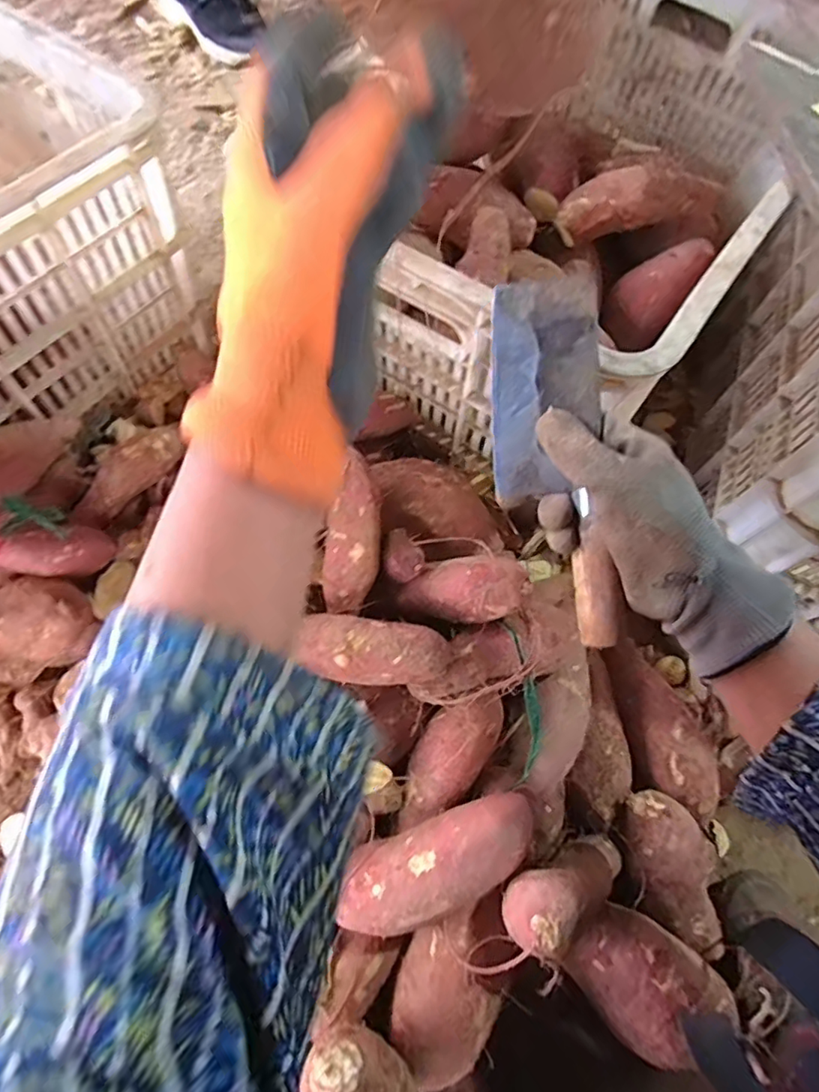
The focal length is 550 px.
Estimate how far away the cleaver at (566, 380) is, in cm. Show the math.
Opposite edges: (554, 278), (585, 647)
Real span ≈ 22.7 cm
Span in the image = √((585 − 554)² + (647 − 278)²) = 370 px
Depth = focal length × real span / span in the image = 550 × 22.7 / 370 = 33.7 cm
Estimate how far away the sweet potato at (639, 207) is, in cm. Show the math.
Opposite edges: (558, 209), (723, 191)
Real span ≈ 16.5 cm
Span in the image = √((723 − 558)² + (209 − 191)²) = 166 px
Depth = focal length × real span / span in the image = 550 × 16.5 / 166 = 54.7 cm
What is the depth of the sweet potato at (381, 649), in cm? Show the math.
Opposite edges: (298, 640), (449, 662)
Real span ≈ 11.0 cm
Span in the image = √((449 − 298)² + (662 − 640)²) = 153 px
Depth = focal length × real span / span in the image = 550 × 11.0 / 153 = 39.5 cm
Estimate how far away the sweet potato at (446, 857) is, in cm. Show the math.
Opposite edges: (337, 911), (533, 827)
Real span ≈ 14.3 cm
Span in the image = √((533 − 337)² + (911 − 827)²) = 213 px
Depth = focal length × real span / span in the image = 550 × 14.3 / 213 = 36.9 cm
